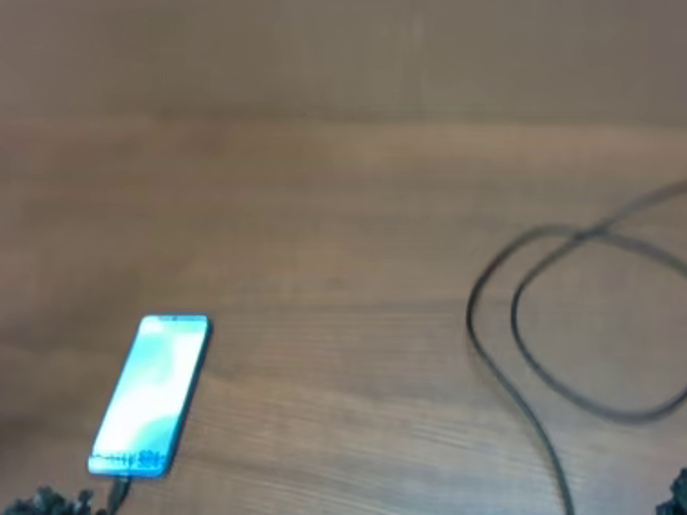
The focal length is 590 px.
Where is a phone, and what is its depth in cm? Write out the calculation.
Location: (136, 439)
Opposite edges: (125, 476), (178, 316)
Size in the image = √((178 − 125)² + (476 − 316)²) = 169 px
Actual size ≈ 15.9 cm
Distance from the camera = focal length × actual size / size in the image = 590 × 15.9 / 169 = 55.5 cm
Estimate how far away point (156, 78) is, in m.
0.76
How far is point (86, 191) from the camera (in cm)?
73.4
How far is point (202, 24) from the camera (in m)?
0.69
